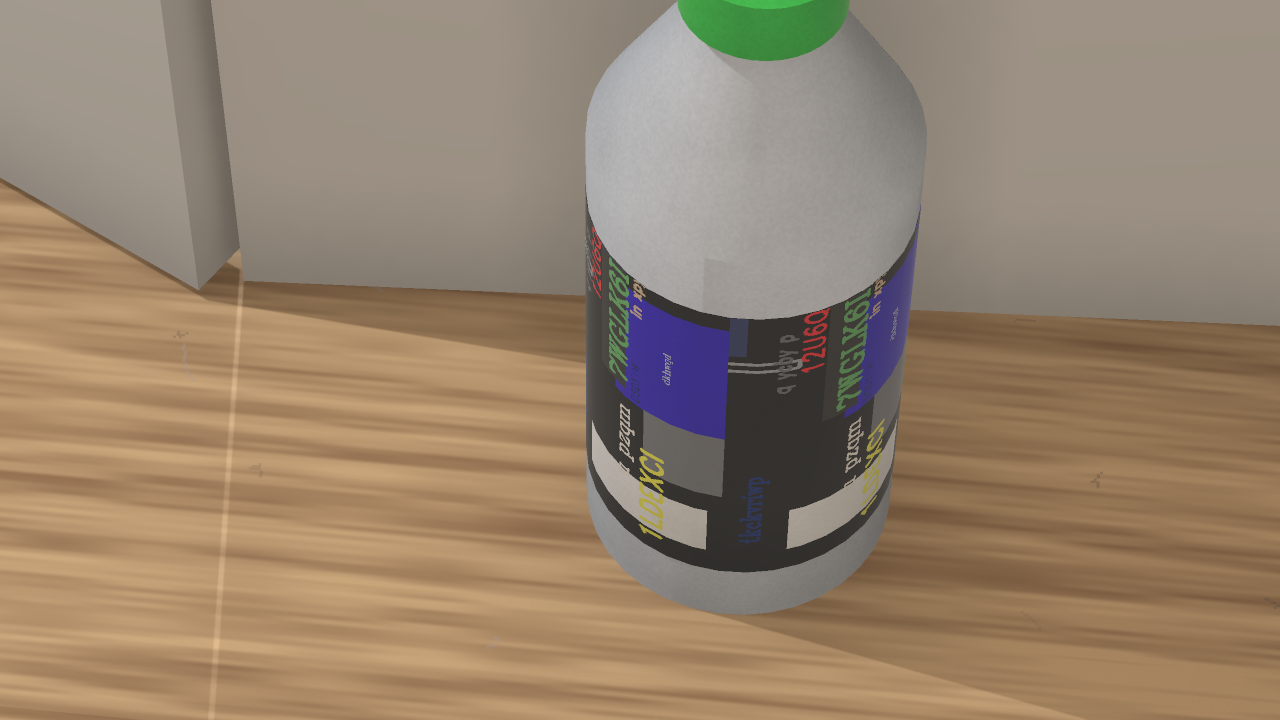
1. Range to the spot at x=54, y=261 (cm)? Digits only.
80.9
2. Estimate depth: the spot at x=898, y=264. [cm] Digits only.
69.1
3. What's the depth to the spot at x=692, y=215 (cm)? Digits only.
66.7
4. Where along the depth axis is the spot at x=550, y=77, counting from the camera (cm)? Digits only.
75.1
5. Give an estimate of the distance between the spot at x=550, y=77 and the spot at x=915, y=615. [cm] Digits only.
12.9
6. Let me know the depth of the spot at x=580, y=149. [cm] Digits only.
76.7
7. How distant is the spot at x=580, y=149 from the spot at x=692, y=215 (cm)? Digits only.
10.4
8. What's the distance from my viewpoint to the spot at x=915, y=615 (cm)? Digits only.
75.7
